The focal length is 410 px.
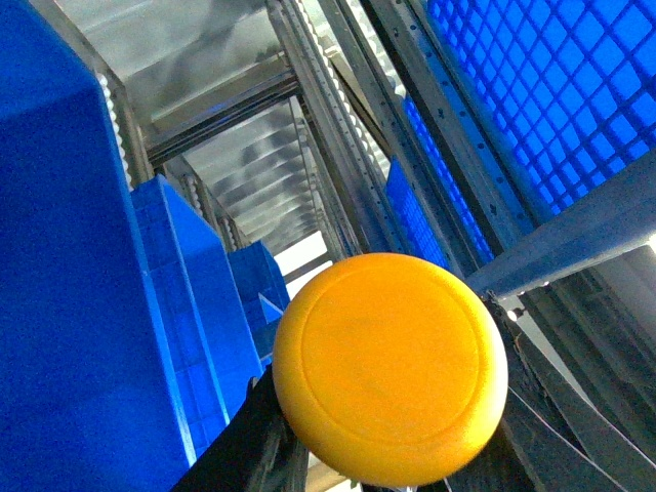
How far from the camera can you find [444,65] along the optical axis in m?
0.411

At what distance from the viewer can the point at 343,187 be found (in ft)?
3.026

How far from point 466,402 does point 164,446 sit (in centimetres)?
35.4

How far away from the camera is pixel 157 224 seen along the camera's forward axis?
567mm

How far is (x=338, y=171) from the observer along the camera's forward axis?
3.065 feet

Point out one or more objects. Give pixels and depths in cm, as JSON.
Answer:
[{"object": "yellow button", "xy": [395, 369], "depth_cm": 6.4}]

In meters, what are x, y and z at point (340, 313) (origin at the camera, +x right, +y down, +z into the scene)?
(0.002, 0.010, 0.068)

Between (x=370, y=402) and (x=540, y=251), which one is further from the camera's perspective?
(x=540, y=251)

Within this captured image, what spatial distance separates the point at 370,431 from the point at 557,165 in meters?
0.327

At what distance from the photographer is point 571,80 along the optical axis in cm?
27.2

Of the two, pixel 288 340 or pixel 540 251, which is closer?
pixel 288 340

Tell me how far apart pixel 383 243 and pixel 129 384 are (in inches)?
23.54

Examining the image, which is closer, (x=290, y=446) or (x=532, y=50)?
(x=290, y=446)

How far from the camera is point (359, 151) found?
0.918 meters

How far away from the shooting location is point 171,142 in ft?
3.777

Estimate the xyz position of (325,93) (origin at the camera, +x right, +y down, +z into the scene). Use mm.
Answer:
(-7, -374, 974)

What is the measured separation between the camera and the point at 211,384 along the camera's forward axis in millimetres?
506

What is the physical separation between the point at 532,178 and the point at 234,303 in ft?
2.140
